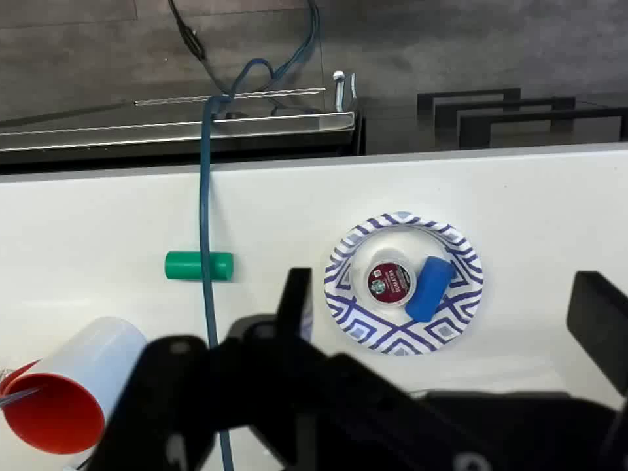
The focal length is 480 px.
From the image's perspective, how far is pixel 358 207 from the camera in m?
0.473

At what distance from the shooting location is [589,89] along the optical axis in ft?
4.105

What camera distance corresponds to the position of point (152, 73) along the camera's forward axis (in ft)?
4.461

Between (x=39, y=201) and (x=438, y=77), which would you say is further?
(x=438, y=77)

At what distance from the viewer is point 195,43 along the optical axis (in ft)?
4.307

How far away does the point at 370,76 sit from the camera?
130.6 centimetres

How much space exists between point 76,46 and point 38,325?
1.065 m

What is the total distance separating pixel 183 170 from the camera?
1.586ft

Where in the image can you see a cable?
(204,216)

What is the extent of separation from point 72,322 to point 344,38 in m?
1.015

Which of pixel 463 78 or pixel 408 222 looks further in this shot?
pixel 463 78

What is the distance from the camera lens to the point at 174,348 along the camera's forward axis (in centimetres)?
10.7

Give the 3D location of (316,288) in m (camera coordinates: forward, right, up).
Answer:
(0.508, 0.004, -0.056)

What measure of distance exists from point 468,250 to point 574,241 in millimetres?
115

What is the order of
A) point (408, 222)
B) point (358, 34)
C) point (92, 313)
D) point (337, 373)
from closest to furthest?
point (337, 373) → point (408, 222) → point (92, 313) → point (358, 34)

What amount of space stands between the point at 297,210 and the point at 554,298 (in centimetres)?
28.2

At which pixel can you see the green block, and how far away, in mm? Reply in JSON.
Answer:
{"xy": [184, 265], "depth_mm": 483}

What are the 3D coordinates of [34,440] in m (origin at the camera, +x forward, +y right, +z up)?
(0.457, -0.253, -0.187)

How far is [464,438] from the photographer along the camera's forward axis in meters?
0.072
